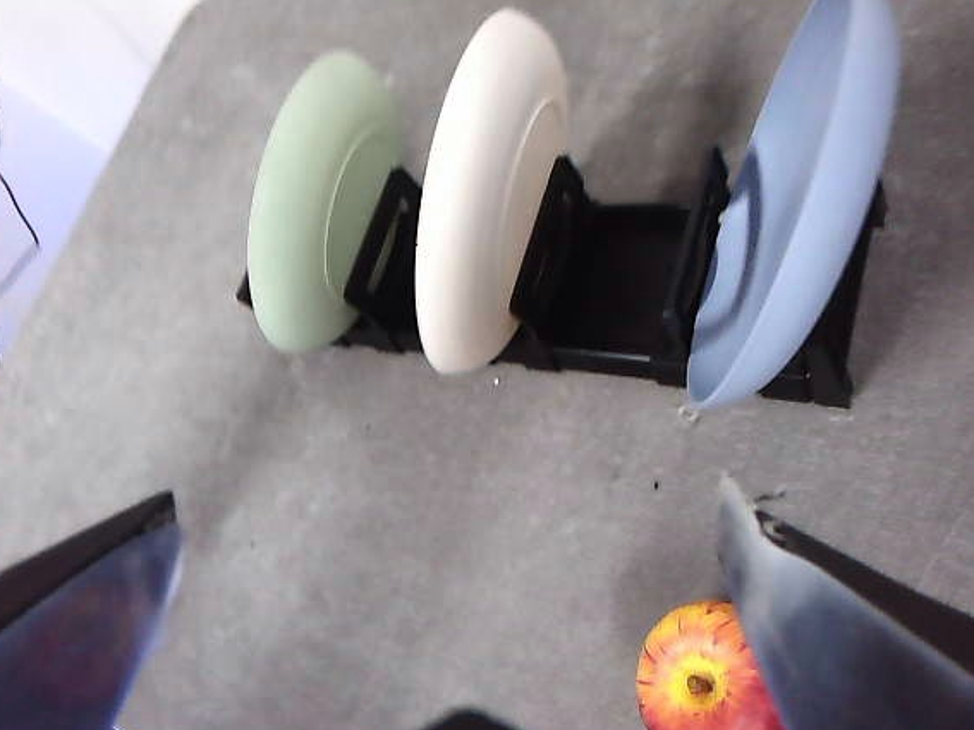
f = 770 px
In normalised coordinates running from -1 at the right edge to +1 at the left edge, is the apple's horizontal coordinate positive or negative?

Negative.

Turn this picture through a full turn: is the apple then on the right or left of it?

Right.

